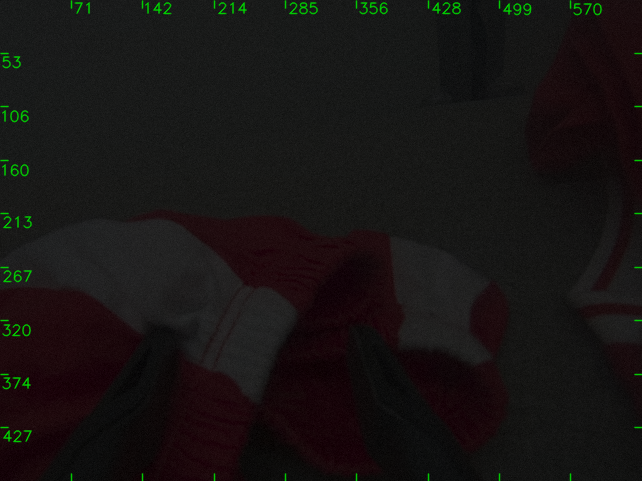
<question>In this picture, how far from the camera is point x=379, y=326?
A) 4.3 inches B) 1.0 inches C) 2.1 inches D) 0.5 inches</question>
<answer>A)</answer>
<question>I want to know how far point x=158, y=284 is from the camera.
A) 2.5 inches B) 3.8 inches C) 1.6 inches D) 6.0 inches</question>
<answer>B)</answer>
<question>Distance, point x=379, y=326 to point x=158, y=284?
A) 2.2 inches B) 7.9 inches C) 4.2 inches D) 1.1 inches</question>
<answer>A)</answer>
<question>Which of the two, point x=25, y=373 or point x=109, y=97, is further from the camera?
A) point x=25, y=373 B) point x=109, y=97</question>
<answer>B)</answer>
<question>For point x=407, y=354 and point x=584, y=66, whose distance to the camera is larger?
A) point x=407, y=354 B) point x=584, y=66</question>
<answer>B)</answer>
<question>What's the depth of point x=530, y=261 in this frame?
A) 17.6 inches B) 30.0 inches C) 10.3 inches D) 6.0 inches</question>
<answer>D)</answer>
